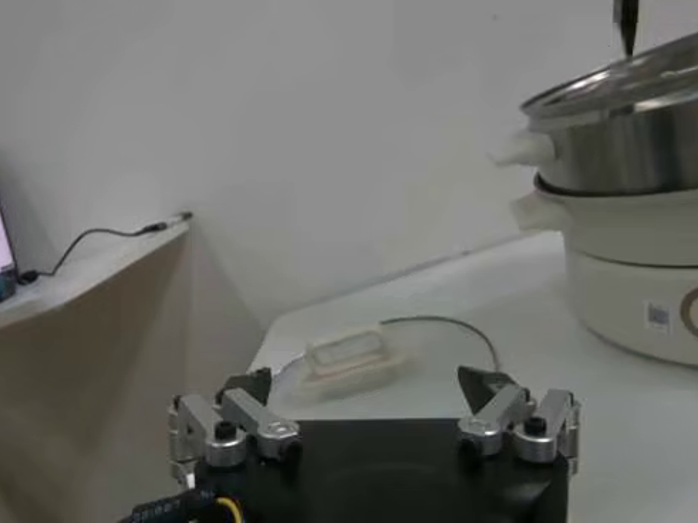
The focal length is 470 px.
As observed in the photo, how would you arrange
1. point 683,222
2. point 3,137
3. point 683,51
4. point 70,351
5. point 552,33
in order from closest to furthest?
point 683,222, point 683,51, point 552,33, point 3,137, point 70,351

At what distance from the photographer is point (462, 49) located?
67.1cm

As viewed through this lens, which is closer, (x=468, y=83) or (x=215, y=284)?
(x=468, y=83)

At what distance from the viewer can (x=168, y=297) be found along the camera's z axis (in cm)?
82.5

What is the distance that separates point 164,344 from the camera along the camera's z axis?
0.853 meters

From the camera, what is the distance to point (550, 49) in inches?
26.07

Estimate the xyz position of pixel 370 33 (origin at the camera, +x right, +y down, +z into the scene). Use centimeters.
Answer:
(3.0, -32.8, 67.3)

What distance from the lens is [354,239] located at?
769 millimetres

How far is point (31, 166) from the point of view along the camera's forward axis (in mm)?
773

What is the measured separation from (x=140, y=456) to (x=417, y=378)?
73.6cm

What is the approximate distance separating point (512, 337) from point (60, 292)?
1.552 feet

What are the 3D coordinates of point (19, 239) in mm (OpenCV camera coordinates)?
(-586, -39, 813)

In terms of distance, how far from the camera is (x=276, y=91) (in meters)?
0.708

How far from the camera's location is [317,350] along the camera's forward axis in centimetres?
49.8

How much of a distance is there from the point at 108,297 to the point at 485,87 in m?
0.724

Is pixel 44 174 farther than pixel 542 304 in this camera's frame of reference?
Yes

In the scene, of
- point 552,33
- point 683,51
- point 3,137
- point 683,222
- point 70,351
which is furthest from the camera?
point 70,351

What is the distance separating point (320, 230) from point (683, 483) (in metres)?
0.579

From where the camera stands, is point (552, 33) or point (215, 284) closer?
point (552, 33)

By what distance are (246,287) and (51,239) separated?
0.356 m

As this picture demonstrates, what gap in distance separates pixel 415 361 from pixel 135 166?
21.97 inches

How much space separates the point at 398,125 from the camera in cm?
71.0

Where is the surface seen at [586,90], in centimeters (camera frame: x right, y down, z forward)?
(24.3, -17.5, 48.0)
